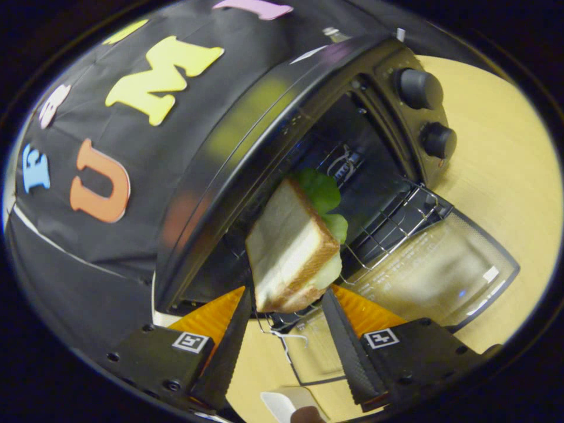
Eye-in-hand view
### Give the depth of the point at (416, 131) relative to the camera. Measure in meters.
0.116 m.

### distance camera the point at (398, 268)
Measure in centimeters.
Maybe 18.8 cm.

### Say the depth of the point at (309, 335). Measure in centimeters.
Depth: 21.9 cm.

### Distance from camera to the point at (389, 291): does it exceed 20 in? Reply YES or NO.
NO

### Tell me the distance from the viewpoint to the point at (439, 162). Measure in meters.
It's 0.152 m away.

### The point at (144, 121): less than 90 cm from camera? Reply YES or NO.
YES

